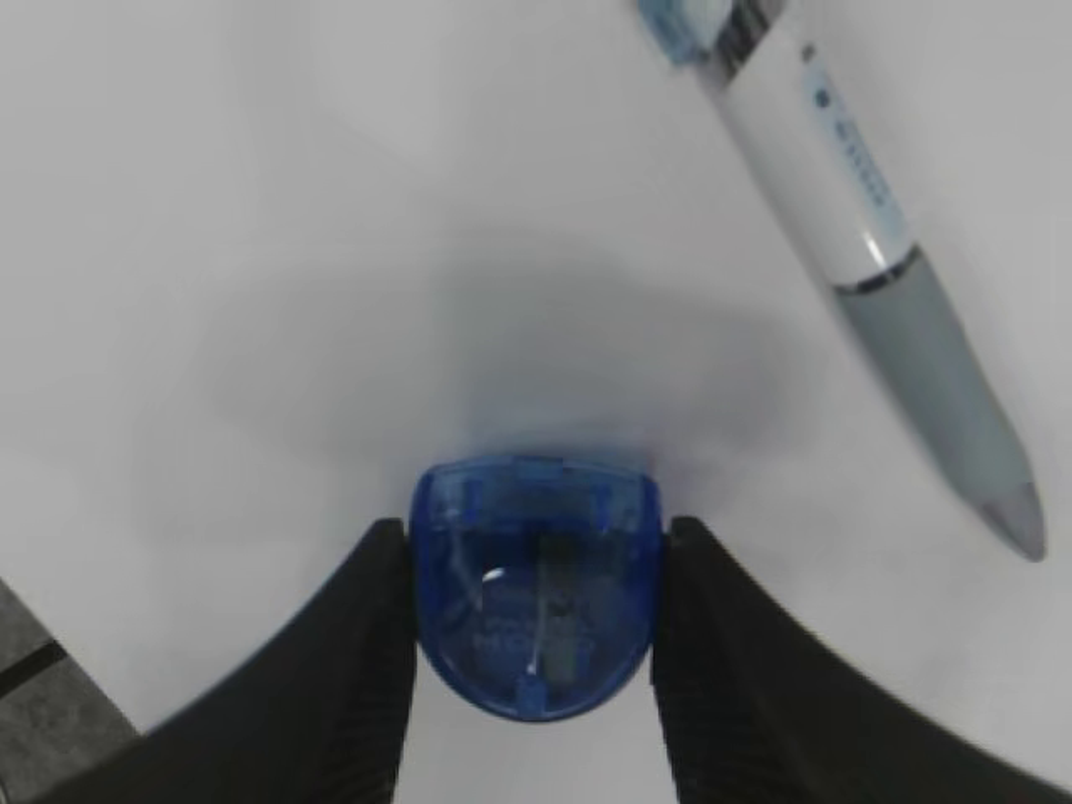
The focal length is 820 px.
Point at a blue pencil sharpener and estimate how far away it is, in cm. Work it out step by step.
Location: (533, 548)
Edges: (536, 458), (536, 721)
Size in pixels = 721 - 458 = 263 px
True size ≈ 3.9 cm
Depth = focal length * true size / size in pixels = 820 * 3.9 / 263 = 12.2 cm
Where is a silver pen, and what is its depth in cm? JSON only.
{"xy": [794, 129], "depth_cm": 10.0}
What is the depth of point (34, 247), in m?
0.124
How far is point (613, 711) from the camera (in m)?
0.151
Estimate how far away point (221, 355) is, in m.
0.129
